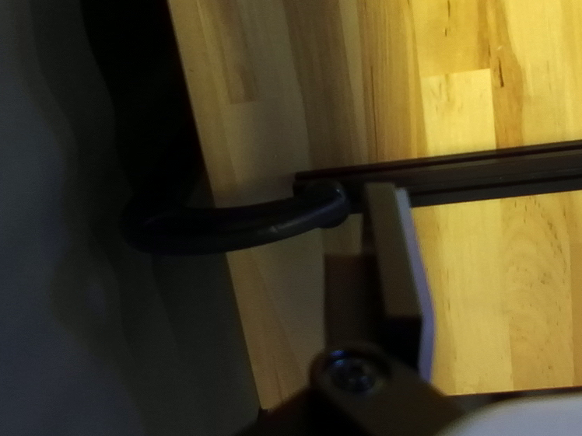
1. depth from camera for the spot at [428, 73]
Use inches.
16.5 in
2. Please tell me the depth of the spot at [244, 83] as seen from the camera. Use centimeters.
43.0 cm
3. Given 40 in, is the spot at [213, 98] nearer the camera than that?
yep
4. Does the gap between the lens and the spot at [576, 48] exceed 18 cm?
yep
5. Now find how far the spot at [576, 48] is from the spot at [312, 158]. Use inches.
5.7 in
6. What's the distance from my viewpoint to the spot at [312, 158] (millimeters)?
446 mm
